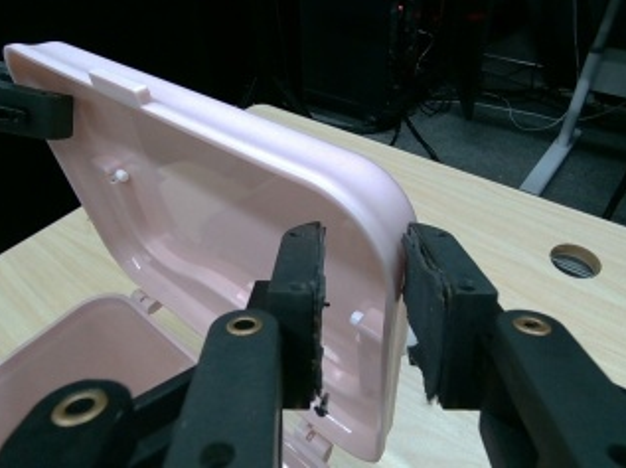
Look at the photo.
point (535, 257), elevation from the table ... 0.0 cm.
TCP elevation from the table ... 26.7 cm.
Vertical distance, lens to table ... 35.0 cm.
